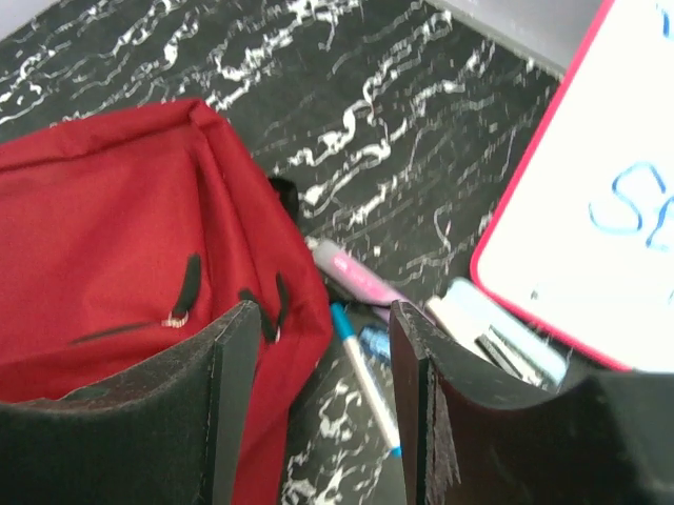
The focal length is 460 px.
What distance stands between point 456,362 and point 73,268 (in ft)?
1.040

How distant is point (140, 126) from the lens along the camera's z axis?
36.6 cm

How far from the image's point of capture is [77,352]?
0.281 meters

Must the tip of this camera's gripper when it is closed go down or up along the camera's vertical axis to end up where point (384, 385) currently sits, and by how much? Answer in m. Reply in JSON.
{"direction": "down", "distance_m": 0.084}

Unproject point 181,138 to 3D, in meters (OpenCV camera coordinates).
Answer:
(-0.122, -0.090, 0.361)

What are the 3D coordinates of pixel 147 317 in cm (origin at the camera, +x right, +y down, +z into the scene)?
(-12.2, 4.2, 29.5)

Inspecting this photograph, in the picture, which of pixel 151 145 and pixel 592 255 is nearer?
pixel 592 255

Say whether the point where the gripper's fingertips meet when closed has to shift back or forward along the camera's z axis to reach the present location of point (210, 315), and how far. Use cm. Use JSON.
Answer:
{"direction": "forward", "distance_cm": 16.0}

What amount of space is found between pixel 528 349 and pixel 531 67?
0.289 metres

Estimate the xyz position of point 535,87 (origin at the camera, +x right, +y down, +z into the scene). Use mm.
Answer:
(194, -161, 440)

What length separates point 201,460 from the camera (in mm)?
91

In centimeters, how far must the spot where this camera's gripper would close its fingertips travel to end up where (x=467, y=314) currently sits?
21.7

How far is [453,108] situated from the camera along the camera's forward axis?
17.35 inches

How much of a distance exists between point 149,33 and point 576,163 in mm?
470

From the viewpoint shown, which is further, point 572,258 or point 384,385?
point 384,385

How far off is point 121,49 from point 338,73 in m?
0.248

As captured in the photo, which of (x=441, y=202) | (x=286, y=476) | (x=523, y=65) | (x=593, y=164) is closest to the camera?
(x=593, y=164)

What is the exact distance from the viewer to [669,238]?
0.280 metres

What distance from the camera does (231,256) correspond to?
0.326 meters

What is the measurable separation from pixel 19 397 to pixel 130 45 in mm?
398

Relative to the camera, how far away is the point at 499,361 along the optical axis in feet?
1.069

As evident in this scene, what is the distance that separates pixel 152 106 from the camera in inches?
14.33

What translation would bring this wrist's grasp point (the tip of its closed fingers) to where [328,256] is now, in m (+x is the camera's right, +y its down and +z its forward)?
(-0.002, -0.016, 0.233)

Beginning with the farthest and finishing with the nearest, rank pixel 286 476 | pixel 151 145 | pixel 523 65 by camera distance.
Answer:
1. pixel 523 65
2. pixel 151 145
3. pixel 286 476

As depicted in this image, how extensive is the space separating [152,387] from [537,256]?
30.3cm

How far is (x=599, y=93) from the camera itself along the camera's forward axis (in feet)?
0.916

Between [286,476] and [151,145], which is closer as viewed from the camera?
[286,476]
